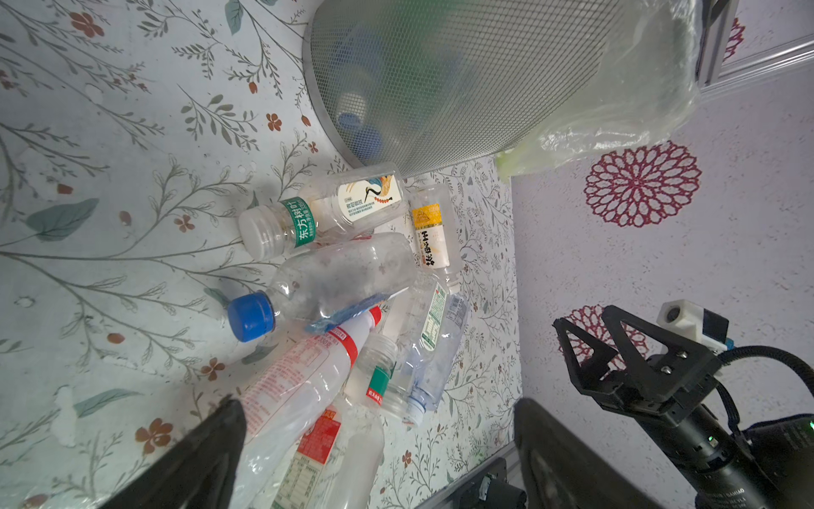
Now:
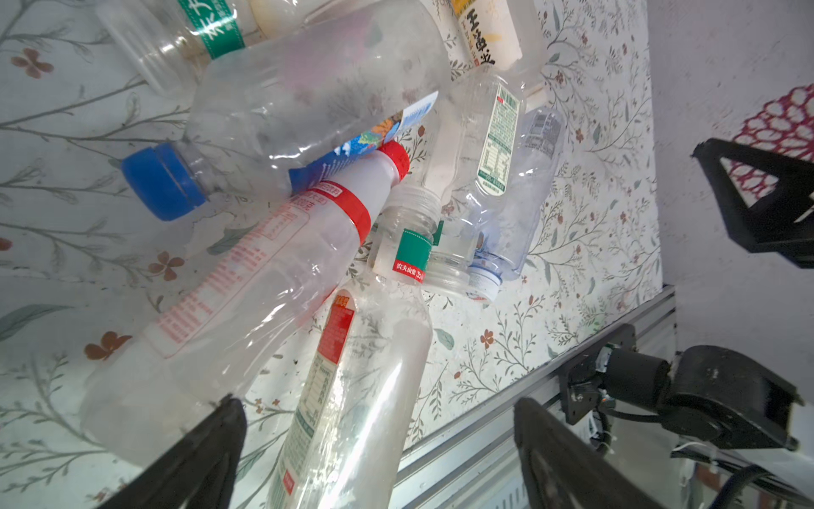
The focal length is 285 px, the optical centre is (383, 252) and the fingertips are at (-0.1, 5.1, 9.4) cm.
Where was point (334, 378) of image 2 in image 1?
[319, 476]
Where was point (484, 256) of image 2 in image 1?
[416, 390]
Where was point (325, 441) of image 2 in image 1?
out of view
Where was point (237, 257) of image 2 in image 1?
[284, 375]
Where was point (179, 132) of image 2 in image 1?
[251, 276]
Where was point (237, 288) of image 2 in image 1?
[285, 398]
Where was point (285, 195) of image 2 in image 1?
[313, 334]
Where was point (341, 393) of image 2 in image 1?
[322, 490]
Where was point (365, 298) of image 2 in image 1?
[345, 414]
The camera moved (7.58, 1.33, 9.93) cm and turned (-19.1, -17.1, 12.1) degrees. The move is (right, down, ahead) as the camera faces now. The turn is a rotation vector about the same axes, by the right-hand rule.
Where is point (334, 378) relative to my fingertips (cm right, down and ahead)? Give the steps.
Match in image 1: (319, 476)
Lens distortion: small
Corrected for the turn = (319, 476) rotated by (19.1, 17.1, -12.1) degrees = (440, 349)
Disparity in x = 440 − 334 = 106 px
Pixels from centre = 440 − 383 = 57 px
Depth = (focal length × move right − pixels from centre × move ahead) ÷ disparity = (285 × 7.58 − 57 × 9.93) ÷ 106 = (2160.3 − 566.01) ÷ 106 = 1594.29 ÷ 106 = 15.0 cm
Right of the camera ≈ -2.6 cm
Down from the camera ≈ 6.2 cm
Offset = (right, down, depth) − fingertips = (-2.6, 6.2, 15.0) − (-0.1, 5.1, 9.4) = (-2.5, 1.1, 5.6) cm
Between the fingers? no
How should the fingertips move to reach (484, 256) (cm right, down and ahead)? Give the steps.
Match in image 1: (416, 390)
Lens distortion: small
Corrected for the turn = (416, 390) rotated by (19.1, 17.1, -12.1) degrees = (520, 274)
Disparity in x = 520 − 484 = 36 px
Pixels from centre = 520 − 383 = 137 px
Depth = (focal length × move right − pixels from centre × move ahead) ÷ disparity = (285 × 7.58 − 137 × 9.93) ÷ 36 = (2160.3 − 1360.41) ÷ 36 = 799.89 ÷ 36 = 22.2 cm
Right of the camera = (x − centre x) × depth ÷ focal length = (484 − 383) × 22.2 ÷ 285 = 7.9 cm
Down from the camera = (y − centre y) × depth ÷ focal length = (256 − 252) × 22.2 ÷ 285 = 0.3 cm
Offset = (right, down, depth) − fingertips = (7.9, 0.3, 22.2) − (-0.1, 5.1, 9.4) = (8.0, -4.8, 12.8) cm
Between the fingers? no
